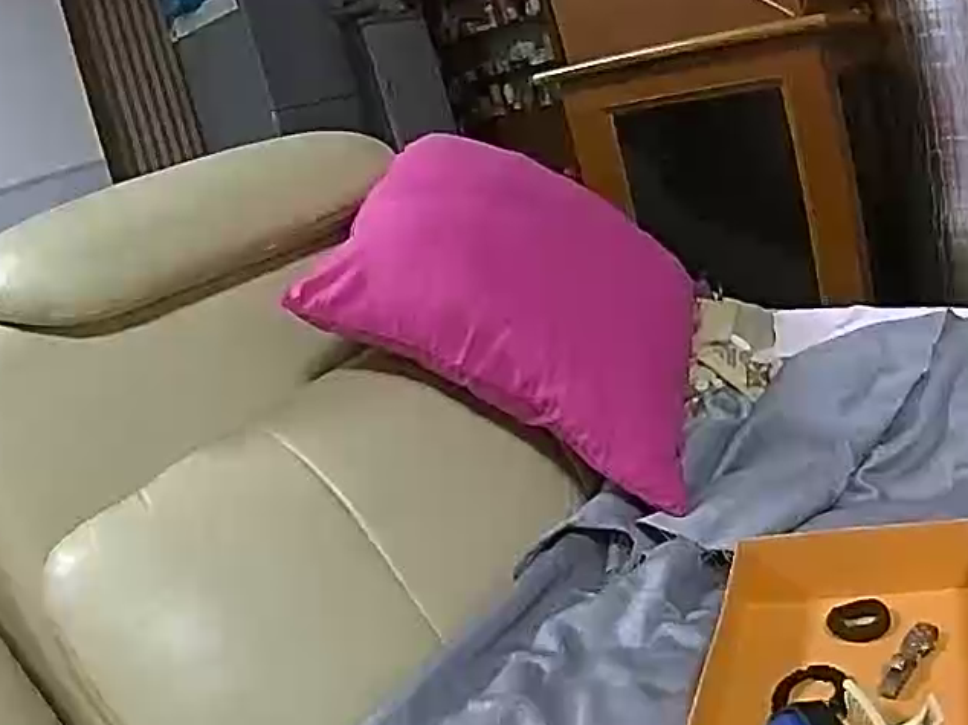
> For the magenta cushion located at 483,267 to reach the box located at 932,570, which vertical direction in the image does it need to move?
down
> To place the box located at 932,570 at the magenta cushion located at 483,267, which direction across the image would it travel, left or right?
left
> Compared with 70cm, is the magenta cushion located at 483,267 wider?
no
